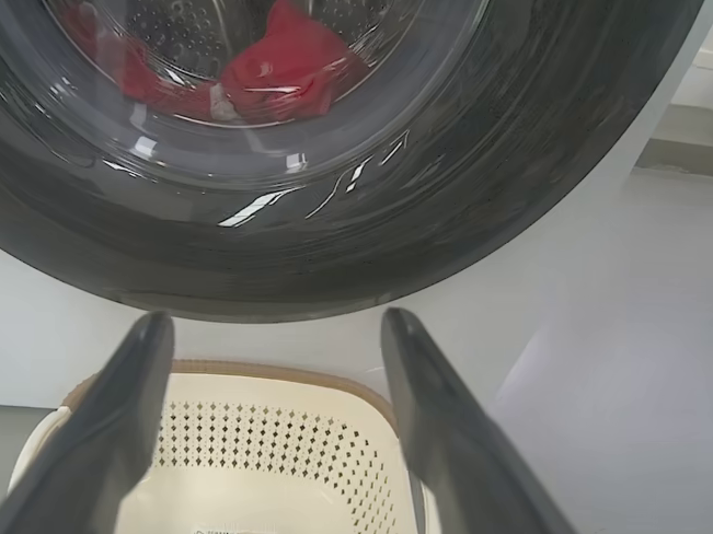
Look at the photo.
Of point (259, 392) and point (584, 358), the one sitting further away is point (584, 358).
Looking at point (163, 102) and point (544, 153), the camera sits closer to point (544, 153).
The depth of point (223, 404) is 49.4 centimetres.
